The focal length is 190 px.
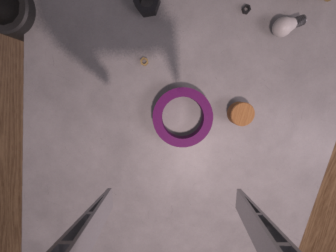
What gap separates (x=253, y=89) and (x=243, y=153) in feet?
0.41

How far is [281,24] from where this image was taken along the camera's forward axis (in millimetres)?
309

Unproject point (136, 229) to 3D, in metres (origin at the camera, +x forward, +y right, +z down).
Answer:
(0.408, -0.069, 0.226)

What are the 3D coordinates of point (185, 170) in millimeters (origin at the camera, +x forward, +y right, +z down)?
(383, 35, 91)

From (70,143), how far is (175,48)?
269mm

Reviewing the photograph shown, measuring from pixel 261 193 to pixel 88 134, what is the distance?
372 mm

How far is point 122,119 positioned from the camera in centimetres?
36.7

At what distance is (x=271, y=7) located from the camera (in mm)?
331

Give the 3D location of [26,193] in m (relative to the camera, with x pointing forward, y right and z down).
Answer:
(0.396, -0.294, 0.142)

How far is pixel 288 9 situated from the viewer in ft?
1.08

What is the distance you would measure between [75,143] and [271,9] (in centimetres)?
43.3

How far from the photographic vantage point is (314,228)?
1.18 metres

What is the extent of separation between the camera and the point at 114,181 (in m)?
0.39

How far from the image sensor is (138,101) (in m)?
0.36

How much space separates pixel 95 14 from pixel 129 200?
0.35 meters

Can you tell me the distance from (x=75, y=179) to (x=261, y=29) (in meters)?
0.45

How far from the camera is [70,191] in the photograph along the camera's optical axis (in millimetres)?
394

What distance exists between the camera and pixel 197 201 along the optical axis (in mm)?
395
